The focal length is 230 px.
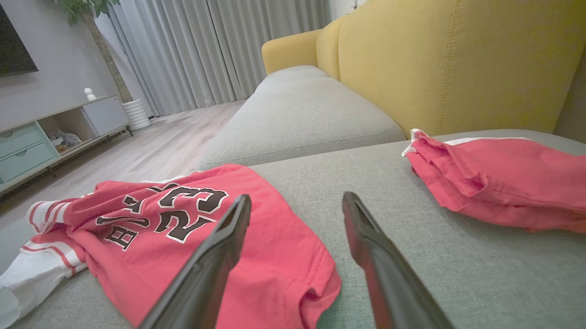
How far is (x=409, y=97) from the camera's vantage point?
560mm

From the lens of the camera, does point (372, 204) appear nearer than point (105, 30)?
Yes

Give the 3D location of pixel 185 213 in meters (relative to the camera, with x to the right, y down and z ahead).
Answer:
(-0.121, 0.034, 0.252)

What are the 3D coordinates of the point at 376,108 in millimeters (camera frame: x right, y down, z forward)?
(245, -221, 665)

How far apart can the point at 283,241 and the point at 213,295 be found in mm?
133

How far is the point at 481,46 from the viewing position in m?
0.402

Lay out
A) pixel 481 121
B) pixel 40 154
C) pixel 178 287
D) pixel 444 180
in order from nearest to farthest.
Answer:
pixel 178 287 < pixel 444 180 < pixel 481 121 < pixel 40 154

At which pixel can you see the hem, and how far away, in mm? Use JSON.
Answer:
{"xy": [312, 272], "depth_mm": 172}

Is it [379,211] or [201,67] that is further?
[201,67]

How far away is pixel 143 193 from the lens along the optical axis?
11.33 inches

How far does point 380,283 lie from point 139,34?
13.829 ft

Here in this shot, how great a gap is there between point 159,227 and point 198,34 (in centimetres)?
370.4

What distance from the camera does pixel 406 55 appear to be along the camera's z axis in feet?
1.788

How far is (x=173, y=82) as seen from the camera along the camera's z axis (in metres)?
3.350

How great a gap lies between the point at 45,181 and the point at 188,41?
7.946 feet

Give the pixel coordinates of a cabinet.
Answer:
[51, 132]

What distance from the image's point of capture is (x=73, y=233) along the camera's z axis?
0.863 ft

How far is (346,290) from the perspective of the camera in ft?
0.551

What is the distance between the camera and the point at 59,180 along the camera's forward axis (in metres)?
1.797
